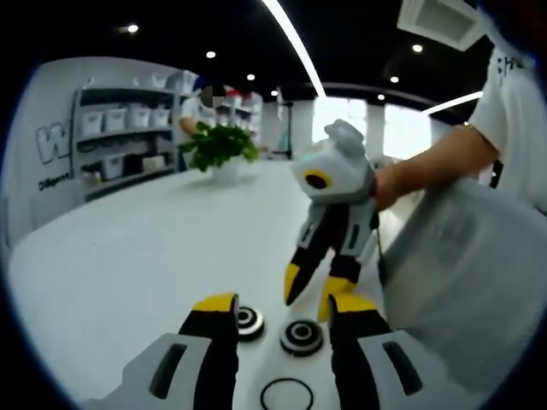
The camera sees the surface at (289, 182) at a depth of 0.86 m.
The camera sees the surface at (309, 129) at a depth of 4.86 m.
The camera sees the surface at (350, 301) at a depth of 0.09 m.
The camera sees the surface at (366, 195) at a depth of 0.17 m.
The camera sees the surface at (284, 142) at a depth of 2.09 m.
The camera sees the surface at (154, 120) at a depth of 1.63 m.
